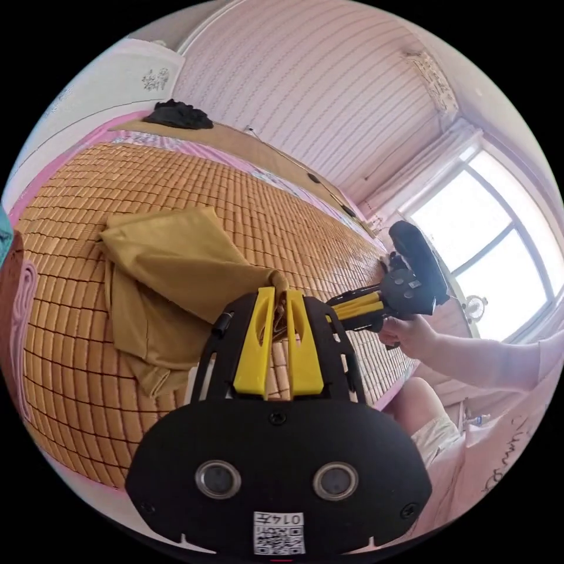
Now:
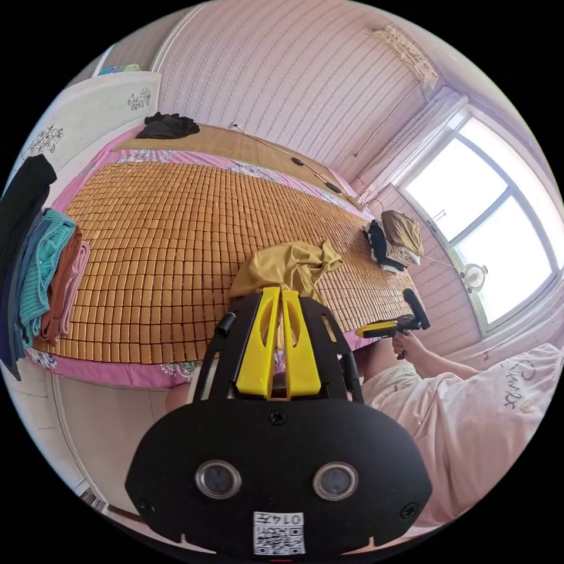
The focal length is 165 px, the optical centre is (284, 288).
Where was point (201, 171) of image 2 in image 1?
[217, 170]
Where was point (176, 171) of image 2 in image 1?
[184, 163]
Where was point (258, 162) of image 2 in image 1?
[277, 172]
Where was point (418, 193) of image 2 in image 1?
[423, 222]
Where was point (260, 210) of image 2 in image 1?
[292, 233]
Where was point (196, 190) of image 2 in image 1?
[210, 192]
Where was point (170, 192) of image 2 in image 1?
[172, 189]
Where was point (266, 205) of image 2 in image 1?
[297, 227]
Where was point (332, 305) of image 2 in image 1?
[376, 362]
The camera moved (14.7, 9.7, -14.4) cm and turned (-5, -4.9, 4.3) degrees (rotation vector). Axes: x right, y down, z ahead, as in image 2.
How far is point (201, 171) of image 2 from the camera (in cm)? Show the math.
In image 1: (217, 170)
Lens distortion: too large to triangulate
Estimated depth: about 57.9 cm
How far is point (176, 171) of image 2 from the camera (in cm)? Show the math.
In image 1: (184, 163)
Lens distortion: too large to triangulate
Estimated depth: about 51.3 cm
